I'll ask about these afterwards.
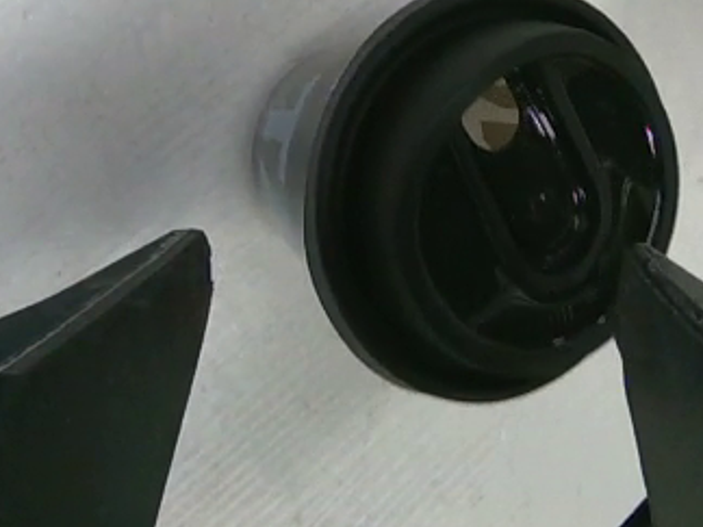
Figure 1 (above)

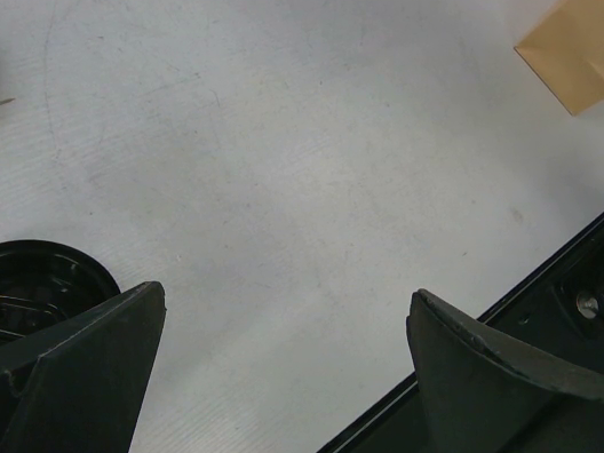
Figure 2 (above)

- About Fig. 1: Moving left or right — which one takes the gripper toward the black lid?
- right
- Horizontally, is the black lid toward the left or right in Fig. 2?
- left
